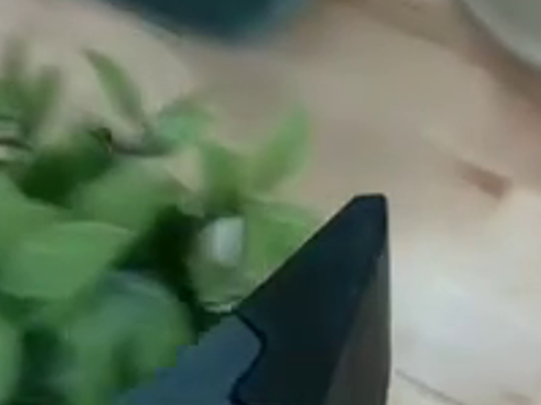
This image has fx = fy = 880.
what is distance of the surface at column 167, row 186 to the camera 24.1 cm
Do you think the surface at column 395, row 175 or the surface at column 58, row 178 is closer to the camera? the surface at column 58, row 178
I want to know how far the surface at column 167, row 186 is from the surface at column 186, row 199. 1.5 cm
